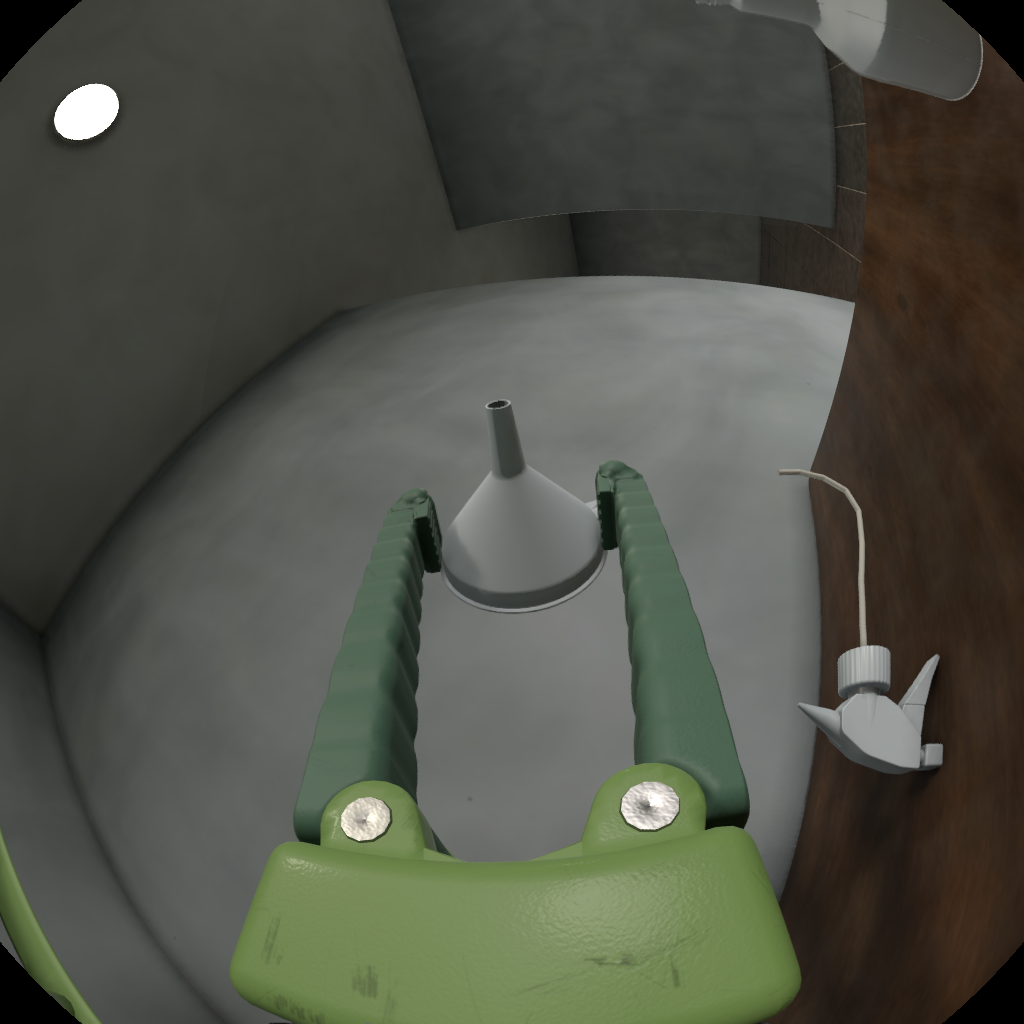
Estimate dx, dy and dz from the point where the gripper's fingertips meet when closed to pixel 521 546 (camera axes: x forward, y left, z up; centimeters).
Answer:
(-4.1, -0.2, -1.8)

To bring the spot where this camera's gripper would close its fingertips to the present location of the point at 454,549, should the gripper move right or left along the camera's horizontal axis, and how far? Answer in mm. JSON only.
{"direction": "left", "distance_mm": 33}

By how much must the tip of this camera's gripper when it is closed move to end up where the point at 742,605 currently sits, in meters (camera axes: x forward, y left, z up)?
(0.180, -0.269, -0.112)

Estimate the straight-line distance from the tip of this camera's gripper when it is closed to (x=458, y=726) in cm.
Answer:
29.2

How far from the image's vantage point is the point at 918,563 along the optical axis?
0.187 metres

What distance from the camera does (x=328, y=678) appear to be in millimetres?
462

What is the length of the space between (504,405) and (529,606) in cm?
9.9

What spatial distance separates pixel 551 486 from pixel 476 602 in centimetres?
7.2

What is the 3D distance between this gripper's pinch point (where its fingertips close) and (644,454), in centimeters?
44.5

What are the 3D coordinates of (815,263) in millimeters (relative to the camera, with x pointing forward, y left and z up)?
(1975, -2244, 1837)

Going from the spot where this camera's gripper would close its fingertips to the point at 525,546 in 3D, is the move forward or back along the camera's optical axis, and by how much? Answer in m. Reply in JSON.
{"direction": "back", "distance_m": 0.041}

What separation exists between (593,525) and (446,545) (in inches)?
3.22

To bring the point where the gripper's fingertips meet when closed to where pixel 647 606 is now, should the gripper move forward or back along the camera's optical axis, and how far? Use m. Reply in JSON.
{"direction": "back", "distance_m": 0.130}

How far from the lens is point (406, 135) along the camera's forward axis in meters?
1.792

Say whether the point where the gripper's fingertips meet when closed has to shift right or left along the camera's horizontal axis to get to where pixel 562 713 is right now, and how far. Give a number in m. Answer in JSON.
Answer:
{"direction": "right", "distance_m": 0.050}

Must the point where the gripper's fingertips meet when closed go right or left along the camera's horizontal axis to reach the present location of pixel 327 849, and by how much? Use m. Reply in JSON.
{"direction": "left", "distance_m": 0.029}

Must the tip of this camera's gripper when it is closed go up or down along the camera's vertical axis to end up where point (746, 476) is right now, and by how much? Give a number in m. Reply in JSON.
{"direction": "up", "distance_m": 0.052}

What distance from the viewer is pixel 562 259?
463.1 centimetres

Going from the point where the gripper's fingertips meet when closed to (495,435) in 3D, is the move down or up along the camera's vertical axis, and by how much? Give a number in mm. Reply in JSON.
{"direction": "up", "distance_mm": 34}

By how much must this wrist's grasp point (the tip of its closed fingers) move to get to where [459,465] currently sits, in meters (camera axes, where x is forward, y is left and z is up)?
(0.460, 0.094, 0.079)
